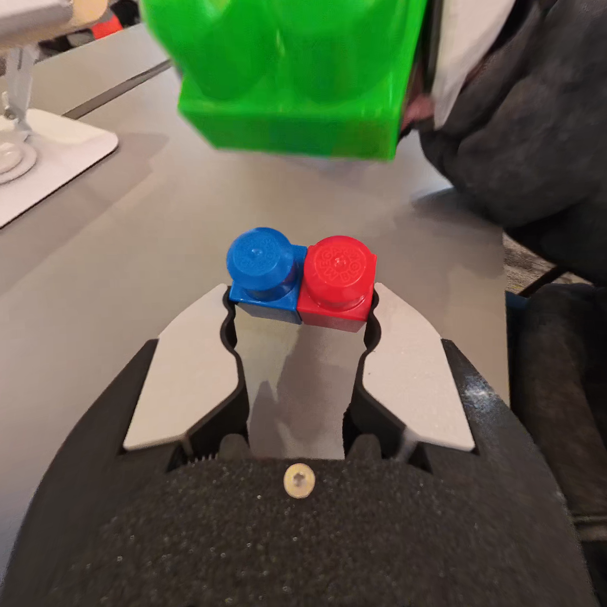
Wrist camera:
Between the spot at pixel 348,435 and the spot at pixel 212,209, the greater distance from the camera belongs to the spot at pixel 212,209.
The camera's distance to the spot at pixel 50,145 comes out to 311 millimeters.
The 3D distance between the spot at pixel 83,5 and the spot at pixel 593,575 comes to 690 millimeters.
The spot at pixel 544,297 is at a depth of 370 millimeters.
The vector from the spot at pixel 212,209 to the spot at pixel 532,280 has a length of 1515 millimeters.
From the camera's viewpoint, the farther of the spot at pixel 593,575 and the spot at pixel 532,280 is the spot at pixel 532,280.
